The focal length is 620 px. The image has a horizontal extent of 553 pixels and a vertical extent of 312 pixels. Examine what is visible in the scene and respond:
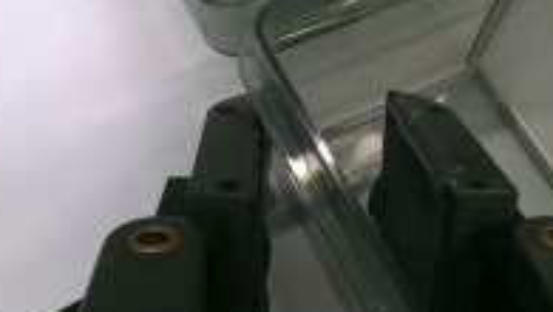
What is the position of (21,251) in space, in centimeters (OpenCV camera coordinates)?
(-4.5, 1.7, 11.0)

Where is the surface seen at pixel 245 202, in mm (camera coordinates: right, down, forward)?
(-4, 6, 74)

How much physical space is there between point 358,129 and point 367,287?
0.176 feet

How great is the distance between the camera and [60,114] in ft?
0.400

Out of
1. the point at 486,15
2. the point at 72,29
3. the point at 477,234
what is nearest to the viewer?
the point at 477,234

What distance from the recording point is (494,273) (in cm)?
7.2

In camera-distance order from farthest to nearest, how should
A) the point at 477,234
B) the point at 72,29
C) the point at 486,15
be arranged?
the point at 72,29
the point at 486,15
the point at 477,234

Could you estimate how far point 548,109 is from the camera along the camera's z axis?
0.352ft

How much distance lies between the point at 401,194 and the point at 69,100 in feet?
0.235

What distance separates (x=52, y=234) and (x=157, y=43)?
44 mm

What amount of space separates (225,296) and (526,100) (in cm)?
7.0

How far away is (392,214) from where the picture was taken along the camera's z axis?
0.089m

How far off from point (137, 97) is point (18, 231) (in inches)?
1.32

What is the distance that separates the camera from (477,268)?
0.075 meters

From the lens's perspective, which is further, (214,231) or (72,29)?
(72,29)

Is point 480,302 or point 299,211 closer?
point 480,302

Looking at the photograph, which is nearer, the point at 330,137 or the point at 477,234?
the point at 477,234

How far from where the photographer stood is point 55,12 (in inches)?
5.22

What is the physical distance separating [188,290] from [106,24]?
85 mm

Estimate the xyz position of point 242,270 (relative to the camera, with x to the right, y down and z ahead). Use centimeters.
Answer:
(-0.4, 1.4, 7.5)

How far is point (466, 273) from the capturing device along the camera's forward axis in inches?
2.95

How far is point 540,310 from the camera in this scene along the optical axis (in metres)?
0.061

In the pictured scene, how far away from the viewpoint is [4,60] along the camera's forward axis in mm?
127
